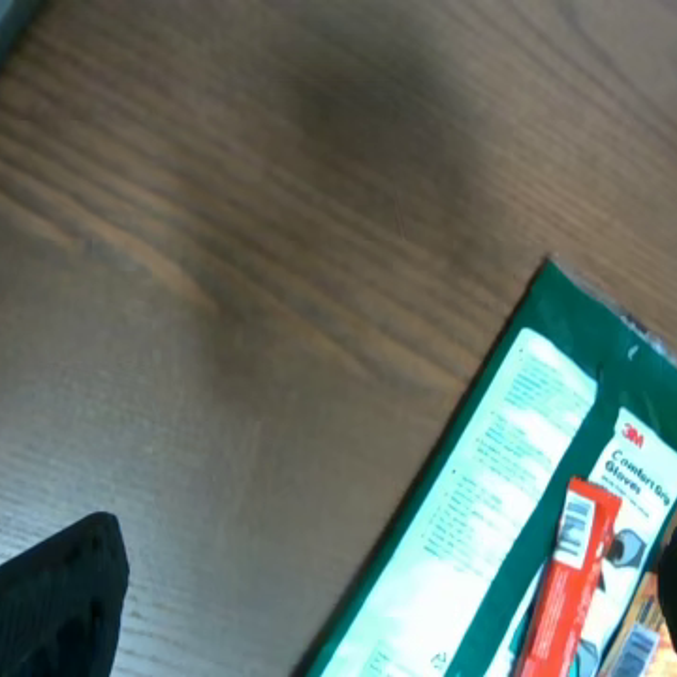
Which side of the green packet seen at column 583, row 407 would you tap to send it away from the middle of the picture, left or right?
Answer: Left.
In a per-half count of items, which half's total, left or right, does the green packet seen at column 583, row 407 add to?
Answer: Right.
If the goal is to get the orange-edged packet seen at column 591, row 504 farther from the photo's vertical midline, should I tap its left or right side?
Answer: Left.
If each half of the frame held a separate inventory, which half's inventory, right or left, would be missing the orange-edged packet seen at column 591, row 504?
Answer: Left.
